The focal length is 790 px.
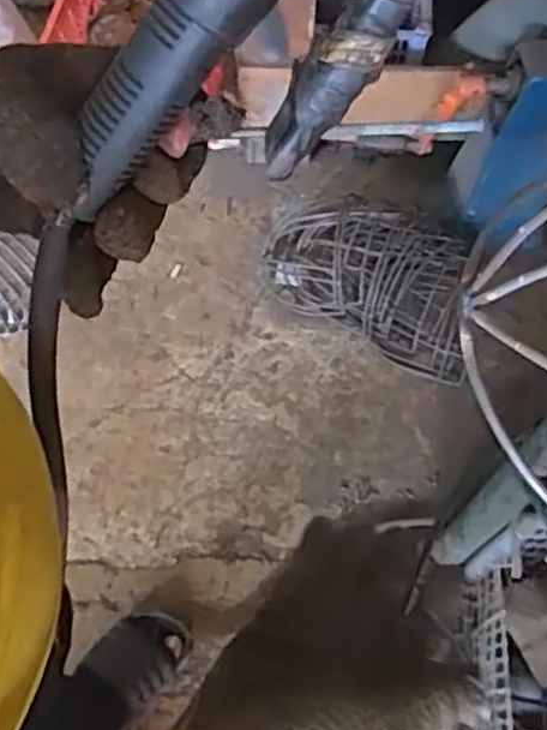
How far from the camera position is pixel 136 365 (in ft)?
4.506

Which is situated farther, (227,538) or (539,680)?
(227,538)

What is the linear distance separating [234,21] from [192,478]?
1.076 m

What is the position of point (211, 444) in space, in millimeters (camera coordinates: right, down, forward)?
(-99, 124, 1323)

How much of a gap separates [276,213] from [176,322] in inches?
11.40

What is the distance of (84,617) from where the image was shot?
1.236 metres

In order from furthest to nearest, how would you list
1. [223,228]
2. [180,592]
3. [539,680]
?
[223,228] → [180,592] → [539,680]

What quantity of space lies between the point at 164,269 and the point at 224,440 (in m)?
0.349

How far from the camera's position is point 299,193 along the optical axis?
149.3 centimetres

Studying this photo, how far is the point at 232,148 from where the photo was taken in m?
1.553

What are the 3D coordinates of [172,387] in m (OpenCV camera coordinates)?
(-0.170, 0.032, 1.360)

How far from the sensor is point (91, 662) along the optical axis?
45.41 inches

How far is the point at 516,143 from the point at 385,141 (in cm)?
26.2

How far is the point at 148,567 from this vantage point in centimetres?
124.0

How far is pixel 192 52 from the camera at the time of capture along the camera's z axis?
27.9 cm

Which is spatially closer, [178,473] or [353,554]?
[353,554]

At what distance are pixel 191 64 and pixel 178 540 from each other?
3.441 ft

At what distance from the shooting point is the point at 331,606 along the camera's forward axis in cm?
43.6

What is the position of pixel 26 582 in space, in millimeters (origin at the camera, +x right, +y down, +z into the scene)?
(-97, 84, 332)

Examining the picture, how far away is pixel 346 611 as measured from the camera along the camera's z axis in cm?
43.3

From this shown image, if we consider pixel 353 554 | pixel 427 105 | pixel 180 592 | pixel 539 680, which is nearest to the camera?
pixel 353 554

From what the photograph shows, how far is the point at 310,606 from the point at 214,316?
1.016 m
